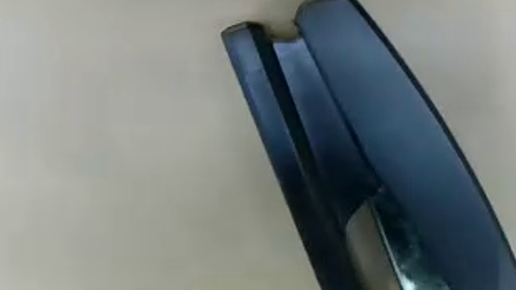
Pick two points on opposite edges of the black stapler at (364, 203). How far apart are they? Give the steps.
Real size ≈ 4.5 cm
Edges: (300, 231), (466, 161)
Size in pixels = √((466 - 300)² + (231 - 161)²) = 180 px
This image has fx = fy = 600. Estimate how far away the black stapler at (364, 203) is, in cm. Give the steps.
Distance = focal length · real size / size in pixels = 600 · 4.5 / 180 = 15.0 cm
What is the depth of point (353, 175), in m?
0.15
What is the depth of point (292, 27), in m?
0.16
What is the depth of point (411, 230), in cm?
15.4
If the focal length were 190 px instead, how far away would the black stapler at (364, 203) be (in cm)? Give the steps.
Distance = focal length · real size / size in pixels = 190 · 4.5 / 180 = 4.8 cm
